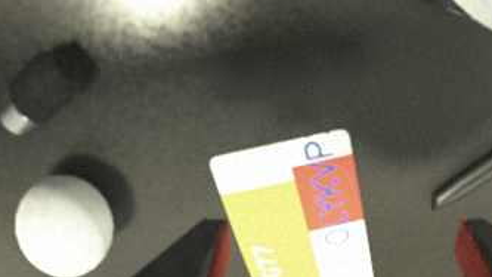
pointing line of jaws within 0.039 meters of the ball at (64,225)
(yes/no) no
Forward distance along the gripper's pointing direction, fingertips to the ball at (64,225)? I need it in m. 0.03
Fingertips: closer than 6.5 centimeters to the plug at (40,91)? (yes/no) no
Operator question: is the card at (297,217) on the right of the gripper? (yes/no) no
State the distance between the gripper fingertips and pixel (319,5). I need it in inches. 3
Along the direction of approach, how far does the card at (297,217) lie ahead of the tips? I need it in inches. 3
